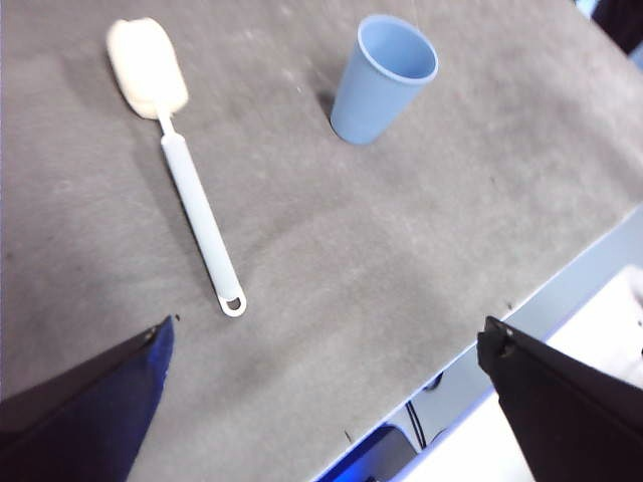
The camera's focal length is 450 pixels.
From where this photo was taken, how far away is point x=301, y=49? 539 millimetres
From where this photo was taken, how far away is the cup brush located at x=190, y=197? 374 millimetres
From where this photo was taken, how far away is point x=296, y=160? 457 millimetres
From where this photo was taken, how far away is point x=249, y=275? 380 millimetres
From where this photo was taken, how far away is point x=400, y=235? 457 millimetres
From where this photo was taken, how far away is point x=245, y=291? 373 millimetres
